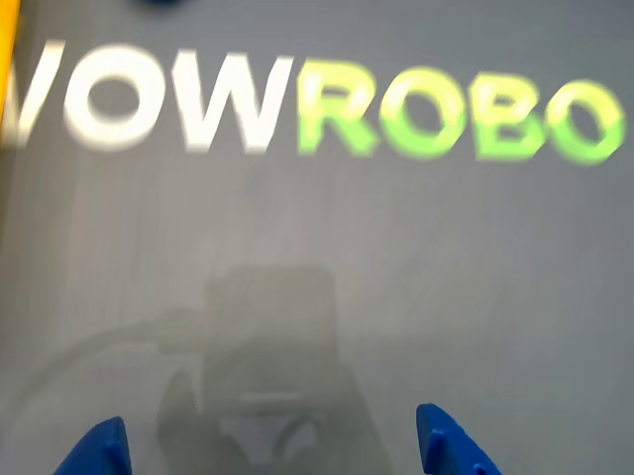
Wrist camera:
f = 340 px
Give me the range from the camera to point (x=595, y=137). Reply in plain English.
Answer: About 0.185 m.
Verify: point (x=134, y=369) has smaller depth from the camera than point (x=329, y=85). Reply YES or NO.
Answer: YES
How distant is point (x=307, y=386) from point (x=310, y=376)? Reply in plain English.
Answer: Approximately 0.004 m.
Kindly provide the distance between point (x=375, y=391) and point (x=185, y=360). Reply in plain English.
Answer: About 0.080 m, straight-line.
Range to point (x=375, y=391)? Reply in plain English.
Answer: 0.148 m, roughly.
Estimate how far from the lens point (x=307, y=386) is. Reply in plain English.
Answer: 0.143 m, roughly.
